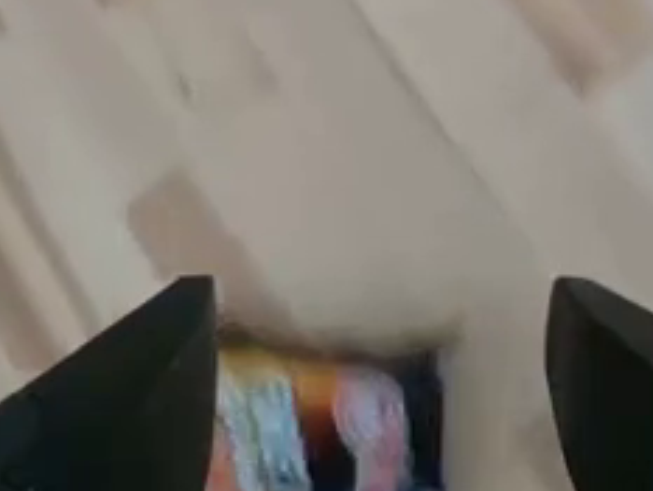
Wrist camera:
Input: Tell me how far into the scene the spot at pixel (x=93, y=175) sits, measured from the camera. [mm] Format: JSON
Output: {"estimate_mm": 393}
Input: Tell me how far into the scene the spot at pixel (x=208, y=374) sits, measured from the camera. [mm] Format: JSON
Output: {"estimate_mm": 96}
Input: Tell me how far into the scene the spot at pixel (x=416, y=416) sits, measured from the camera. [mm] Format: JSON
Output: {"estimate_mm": 322}
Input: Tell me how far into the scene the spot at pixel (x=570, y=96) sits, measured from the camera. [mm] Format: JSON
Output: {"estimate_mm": 319}
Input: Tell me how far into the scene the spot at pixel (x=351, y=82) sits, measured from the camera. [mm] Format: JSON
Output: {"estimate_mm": 347}
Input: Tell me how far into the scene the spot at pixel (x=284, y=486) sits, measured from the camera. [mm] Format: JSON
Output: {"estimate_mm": 318}
